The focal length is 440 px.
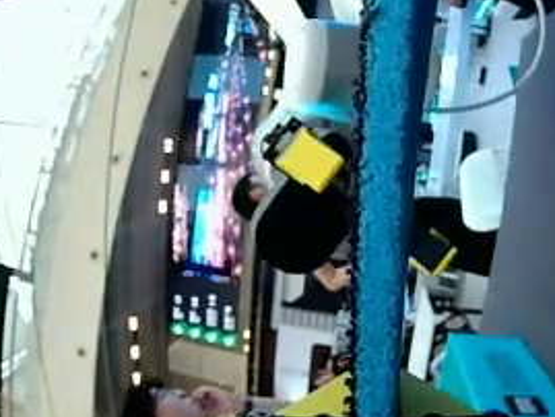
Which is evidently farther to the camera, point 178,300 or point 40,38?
point 178,300

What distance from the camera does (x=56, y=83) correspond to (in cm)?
467.1

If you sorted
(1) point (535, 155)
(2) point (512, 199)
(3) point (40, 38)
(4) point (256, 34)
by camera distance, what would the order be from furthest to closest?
(4) point (256, 34)
(3) point (40, 38)
(2) point (512, 199)
(1) point (535, 155)

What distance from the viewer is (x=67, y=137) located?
4.95 metres

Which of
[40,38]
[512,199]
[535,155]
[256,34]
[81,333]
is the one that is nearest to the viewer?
[535,155]

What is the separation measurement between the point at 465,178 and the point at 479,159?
0.09m

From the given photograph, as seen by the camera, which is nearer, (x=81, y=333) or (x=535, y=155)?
(x=535, y=155)

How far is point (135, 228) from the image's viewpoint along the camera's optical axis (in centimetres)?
606.9

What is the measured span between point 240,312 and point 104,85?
147.84 inches

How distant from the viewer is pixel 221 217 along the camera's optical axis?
6.41 meters

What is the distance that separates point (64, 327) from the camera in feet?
16.41

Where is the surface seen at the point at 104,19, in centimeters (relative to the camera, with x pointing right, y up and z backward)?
(-234.3, 234.0, -494.5)

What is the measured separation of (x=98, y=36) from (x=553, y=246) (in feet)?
18.53

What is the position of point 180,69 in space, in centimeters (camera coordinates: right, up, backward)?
(-151.9, 203.7, -622.1)

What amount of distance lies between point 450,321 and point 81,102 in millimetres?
4857

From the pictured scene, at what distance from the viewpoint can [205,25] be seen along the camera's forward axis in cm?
627.2

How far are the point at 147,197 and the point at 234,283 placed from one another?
1798mm

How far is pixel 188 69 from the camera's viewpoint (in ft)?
20.81

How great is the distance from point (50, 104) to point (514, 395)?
5427mm

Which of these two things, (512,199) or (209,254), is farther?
(209,254)

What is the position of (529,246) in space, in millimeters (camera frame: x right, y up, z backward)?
(470, -75, -724)

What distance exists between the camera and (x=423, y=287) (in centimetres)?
248.7

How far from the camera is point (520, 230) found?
2.574 feet
